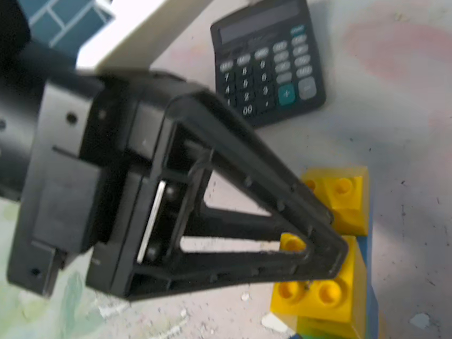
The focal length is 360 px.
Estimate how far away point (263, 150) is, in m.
0.137
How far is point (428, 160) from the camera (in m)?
0.302
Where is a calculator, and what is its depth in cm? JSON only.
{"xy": [268, 58], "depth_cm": 40.6}
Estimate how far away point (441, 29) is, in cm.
36.8
